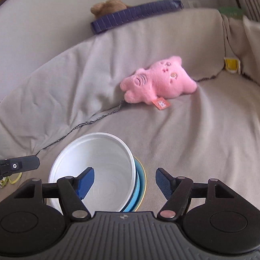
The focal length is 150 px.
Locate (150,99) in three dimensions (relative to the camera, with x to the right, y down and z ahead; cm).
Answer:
(6.6, -9.7, 46.9)

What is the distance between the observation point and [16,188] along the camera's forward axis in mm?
463

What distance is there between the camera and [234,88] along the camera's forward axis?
398mm

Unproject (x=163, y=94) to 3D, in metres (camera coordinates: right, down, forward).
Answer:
(0.109, -0.113, 0.463)

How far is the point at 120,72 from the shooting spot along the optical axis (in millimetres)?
510

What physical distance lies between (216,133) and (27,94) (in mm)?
639

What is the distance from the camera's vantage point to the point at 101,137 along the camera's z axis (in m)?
0.21

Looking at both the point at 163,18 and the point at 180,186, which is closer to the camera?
the point at 180,186

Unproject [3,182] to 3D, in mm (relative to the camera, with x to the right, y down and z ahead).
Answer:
(-597, 246, 485)

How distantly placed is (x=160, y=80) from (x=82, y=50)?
0.940 ft

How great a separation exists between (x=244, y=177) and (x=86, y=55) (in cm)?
55.8

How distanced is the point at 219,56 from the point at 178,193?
2.170 feet

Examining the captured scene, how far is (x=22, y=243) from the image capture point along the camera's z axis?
30 mm

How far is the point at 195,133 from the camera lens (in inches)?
12.75

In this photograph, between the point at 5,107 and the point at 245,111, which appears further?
the point at 5,107

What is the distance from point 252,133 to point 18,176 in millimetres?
851

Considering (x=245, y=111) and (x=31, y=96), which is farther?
(x=31, y=96)

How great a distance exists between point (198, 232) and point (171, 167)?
0.850 feet

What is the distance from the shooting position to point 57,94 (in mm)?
502

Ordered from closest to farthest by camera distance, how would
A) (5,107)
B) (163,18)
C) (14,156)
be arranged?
(163,18) → (5,107) → (14,156)

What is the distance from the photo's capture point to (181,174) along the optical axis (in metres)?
0.27

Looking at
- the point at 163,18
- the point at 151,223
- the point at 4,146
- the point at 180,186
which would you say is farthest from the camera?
the point at 4,146

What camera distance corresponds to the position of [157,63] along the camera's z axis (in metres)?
0.47
